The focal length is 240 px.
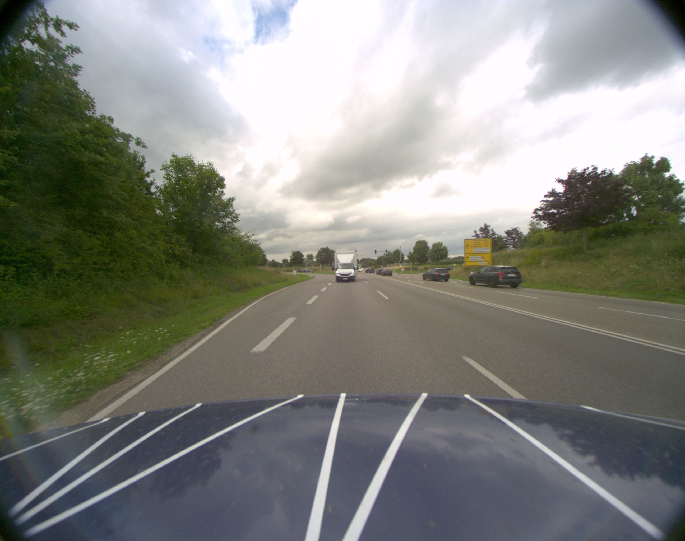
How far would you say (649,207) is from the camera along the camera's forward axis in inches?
919

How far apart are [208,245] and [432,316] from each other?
77.8ft

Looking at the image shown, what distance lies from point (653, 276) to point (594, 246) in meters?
9.32

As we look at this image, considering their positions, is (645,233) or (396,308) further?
(645,233)

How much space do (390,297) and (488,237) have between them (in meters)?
37.5

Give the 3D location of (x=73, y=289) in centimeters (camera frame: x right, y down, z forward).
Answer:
(-861, 52, 766)

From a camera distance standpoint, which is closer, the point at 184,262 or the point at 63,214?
the point at 63,214

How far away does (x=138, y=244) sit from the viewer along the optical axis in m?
13.0

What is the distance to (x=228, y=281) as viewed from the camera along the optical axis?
66.8ft

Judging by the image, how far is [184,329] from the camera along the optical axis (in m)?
6.91

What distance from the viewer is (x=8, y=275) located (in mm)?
6777

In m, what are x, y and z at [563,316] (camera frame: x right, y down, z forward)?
(7.22, 1.42, 7.92)

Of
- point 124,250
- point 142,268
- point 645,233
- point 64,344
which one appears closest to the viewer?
point 64,344

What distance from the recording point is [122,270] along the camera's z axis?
35.1ft

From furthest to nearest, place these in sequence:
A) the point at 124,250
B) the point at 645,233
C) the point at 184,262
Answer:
the point at 645,233, the point at 184,262, the point at 124,250

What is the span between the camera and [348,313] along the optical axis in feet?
28.5

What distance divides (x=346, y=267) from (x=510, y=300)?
18515 millimetres

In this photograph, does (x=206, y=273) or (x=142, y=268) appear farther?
(x=206, y=273)

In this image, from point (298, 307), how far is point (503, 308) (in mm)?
8285

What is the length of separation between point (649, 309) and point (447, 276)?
16352 mm

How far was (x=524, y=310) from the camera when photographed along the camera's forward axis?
29.5ft

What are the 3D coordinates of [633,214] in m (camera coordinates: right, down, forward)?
(33.13, -6.65, 27.47)

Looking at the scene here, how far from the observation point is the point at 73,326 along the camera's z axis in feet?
21.9
